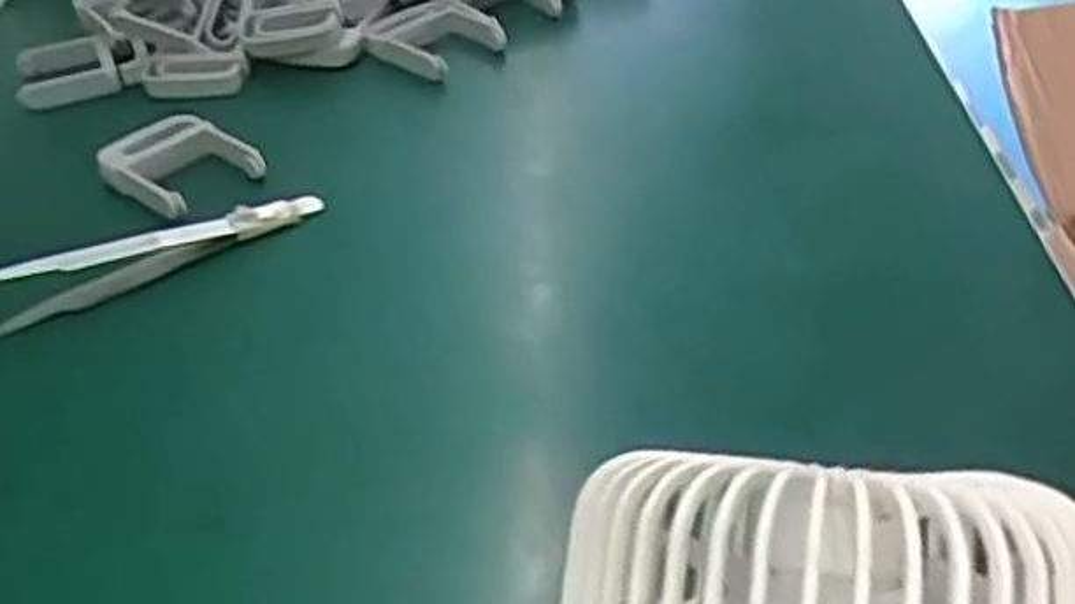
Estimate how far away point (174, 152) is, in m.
0.376
